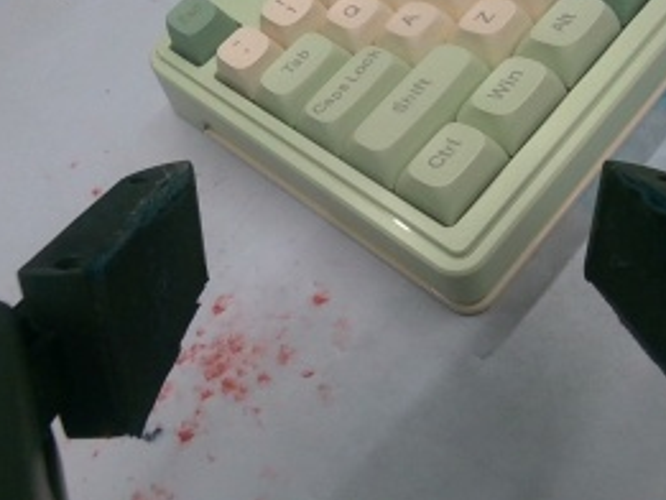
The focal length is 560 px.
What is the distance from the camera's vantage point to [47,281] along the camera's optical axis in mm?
73

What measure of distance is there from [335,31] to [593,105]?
0.247ft

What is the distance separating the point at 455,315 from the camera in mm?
138

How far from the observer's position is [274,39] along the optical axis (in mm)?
166

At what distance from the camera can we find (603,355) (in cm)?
12.1

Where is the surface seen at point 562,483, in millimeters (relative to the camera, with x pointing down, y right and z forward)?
(48, 48, 113)

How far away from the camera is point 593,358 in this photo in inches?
4.78

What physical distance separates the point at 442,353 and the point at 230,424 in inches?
2.30

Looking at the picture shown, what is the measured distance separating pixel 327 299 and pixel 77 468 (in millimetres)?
83

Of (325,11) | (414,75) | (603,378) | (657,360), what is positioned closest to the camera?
(657,360)

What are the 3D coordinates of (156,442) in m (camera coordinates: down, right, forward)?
(0.052, -0.047, 0.154)

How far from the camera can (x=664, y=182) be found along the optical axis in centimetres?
8.9

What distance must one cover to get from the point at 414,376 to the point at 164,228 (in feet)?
0.238

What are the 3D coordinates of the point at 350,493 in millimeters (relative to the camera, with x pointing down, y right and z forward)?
(56, 4, 128)

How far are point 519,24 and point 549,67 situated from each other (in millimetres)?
16

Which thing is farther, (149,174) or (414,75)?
(414,75)

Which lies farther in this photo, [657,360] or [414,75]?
[414,75]

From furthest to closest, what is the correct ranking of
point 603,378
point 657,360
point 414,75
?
point 414,75
point 603,378
point 657,360

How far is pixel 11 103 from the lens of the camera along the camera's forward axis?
271 mm

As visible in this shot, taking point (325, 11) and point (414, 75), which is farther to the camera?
point (325, 11)

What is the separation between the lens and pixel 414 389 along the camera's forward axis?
0.134m

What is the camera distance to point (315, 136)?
0.492 ft

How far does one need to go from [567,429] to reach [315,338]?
0.066 m
